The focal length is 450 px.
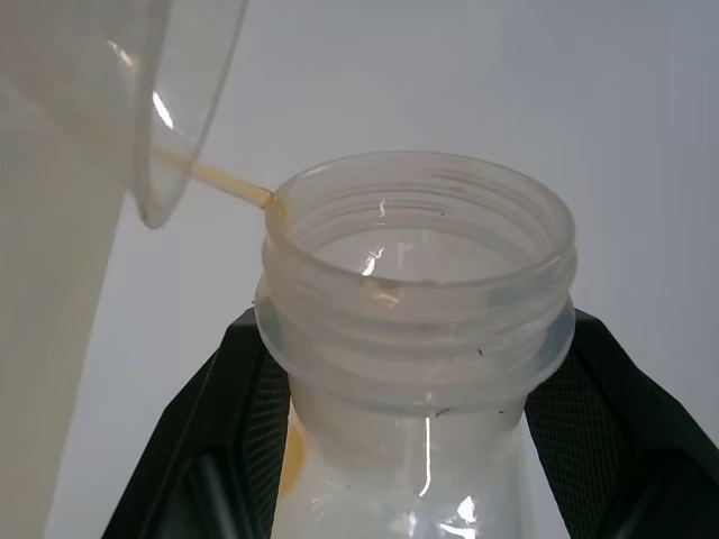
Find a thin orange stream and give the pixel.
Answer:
(215, 179)

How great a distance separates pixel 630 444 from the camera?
0.198 ft

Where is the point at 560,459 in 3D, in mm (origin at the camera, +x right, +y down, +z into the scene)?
(35, 32, 74)

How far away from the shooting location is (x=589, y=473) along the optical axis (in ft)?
0.221

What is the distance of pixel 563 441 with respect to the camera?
7.3 cm

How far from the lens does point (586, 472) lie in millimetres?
68

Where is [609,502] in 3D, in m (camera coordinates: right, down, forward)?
(0.037, 0.034, 0.064)

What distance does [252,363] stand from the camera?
0.224ft

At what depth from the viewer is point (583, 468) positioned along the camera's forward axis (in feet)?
0.226

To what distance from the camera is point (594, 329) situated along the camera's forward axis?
75mm

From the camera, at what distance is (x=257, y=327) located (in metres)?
0.074
